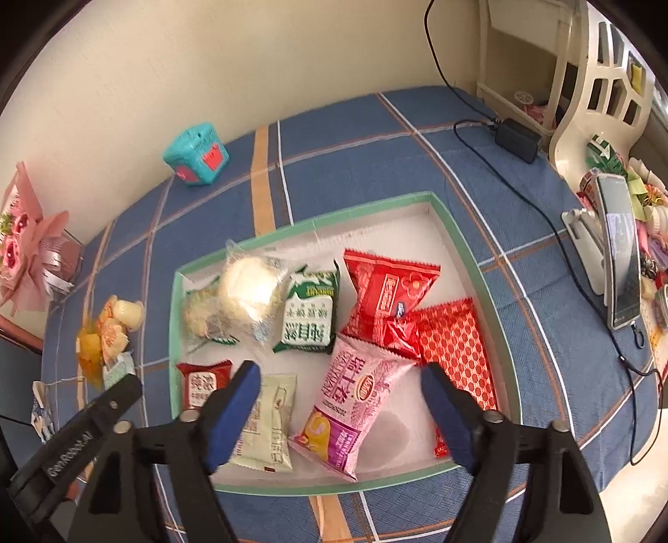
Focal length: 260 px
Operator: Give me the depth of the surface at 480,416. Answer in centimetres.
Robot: 6.4 centimetres
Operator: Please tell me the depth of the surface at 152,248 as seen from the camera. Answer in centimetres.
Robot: 32.2 centimetres
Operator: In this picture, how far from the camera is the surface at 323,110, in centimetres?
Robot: 37.7 centimetres
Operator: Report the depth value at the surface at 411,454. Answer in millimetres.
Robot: 169 millimetres
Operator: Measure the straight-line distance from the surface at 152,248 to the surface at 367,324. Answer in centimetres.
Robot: 35.7 centimetres
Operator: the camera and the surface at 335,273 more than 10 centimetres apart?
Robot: yes
